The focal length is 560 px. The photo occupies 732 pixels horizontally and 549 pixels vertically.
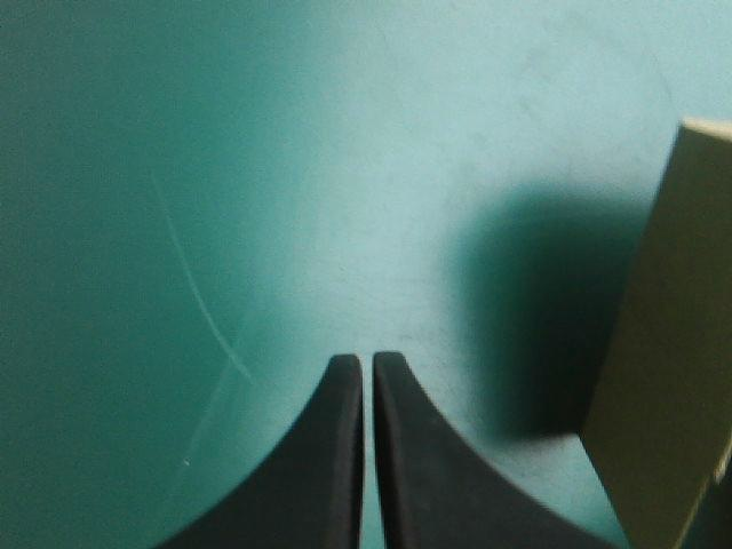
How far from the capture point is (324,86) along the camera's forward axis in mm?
298

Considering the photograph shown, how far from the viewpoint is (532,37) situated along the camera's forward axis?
0.326 m

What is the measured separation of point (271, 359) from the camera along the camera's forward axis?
27.9 cm

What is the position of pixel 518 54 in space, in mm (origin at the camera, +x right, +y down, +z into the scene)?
(89, -109, 323)

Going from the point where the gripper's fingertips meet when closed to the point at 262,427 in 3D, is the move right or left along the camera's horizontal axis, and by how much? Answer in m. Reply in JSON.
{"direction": "left", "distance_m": 0.049}

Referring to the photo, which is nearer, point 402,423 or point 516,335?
point 402,423

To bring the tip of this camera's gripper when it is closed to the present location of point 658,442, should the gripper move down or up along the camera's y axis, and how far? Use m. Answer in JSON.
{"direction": "down", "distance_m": 0.050}

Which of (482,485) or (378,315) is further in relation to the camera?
(378,315)

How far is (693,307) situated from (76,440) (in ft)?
0.886

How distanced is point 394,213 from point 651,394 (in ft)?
0.476

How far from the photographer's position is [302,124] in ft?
0.963

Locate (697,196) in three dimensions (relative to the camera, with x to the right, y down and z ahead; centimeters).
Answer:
(13.5, -2.0, 22.9)

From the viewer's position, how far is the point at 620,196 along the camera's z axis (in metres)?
0.327

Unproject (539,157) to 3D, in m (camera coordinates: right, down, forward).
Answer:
(0.100, -0.050, 0.319)

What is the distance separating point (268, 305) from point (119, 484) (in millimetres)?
103

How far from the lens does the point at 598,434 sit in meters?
0.291

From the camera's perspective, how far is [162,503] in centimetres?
26.3

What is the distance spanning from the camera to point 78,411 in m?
0.259

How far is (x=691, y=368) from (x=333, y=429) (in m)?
0.194

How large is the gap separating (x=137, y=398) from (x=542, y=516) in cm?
24.0

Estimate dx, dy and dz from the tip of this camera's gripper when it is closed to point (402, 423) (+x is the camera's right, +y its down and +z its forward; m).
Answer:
(0.005, -0.004, -0.033)

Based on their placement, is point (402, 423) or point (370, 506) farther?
point (370, 506)

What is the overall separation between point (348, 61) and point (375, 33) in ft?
0.072

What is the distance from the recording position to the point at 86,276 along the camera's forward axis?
0.265m

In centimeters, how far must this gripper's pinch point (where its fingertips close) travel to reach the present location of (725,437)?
15.5
